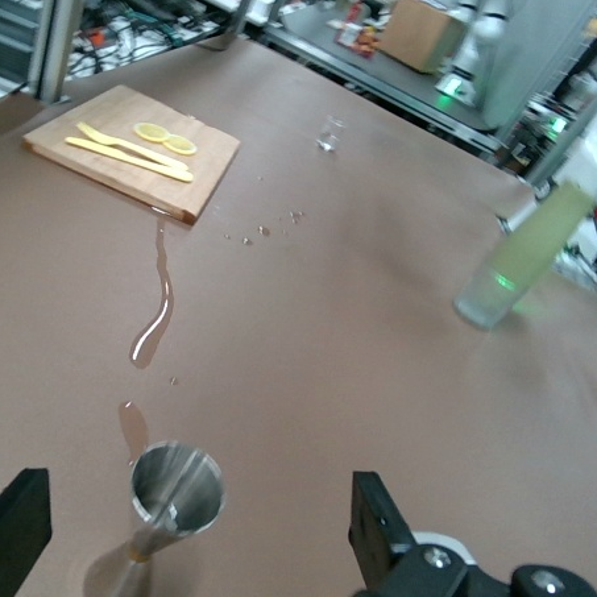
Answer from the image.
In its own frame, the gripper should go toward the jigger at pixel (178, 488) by 19 millimetres left and 51 millimetres down.
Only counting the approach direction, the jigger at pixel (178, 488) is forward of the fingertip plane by 96 millimetres.
